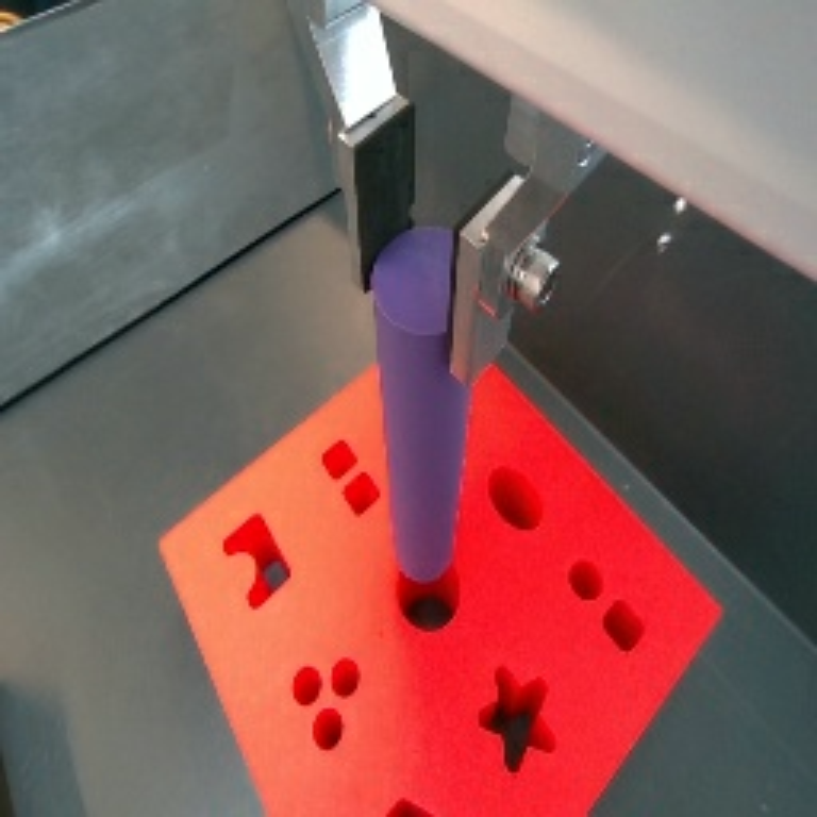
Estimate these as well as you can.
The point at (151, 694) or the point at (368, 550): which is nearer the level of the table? It's the point at (151, 694).
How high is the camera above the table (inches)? It's 12.4 in up.
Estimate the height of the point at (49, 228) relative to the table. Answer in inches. It's 2.4 in up.
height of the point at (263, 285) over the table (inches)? It's 0.0 in up.
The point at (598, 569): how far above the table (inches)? It's 1.9 in up.
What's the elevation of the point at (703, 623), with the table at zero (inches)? Its height is 2.0 in.
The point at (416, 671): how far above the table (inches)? It's 1.9 in up.
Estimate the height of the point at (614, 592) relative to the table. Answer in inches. Its height is 2.0 in.
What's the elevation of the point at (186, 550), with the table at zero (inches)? Its height is 1.9 in.
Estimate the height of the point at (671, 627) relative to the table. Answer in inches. Its height is 2.0 in.
